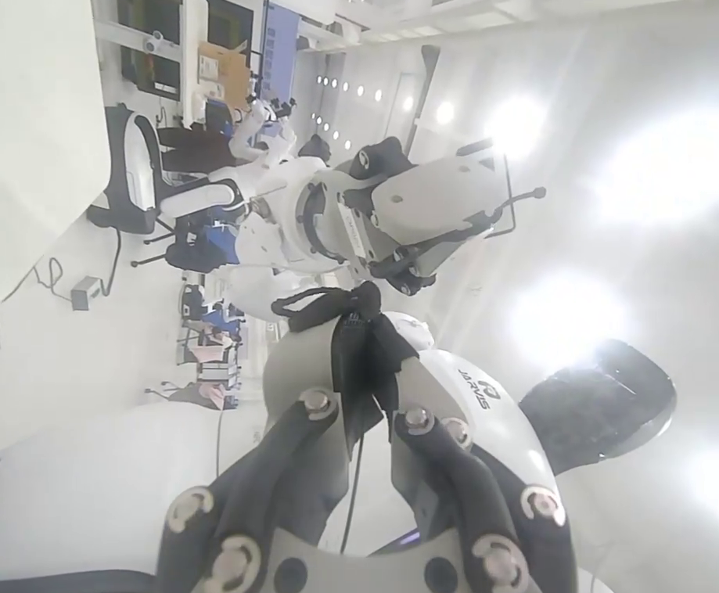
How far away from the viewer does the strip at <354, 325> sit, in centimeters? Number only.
12.7
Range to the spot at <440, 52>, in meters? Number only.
6.065
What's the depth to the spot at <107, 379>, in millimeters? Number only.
2603
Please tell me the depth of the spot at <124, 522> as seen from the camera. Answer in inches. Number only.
12.4
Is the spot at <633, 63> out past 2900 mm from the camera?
Yes
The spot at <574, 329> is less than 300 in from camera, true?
Yes
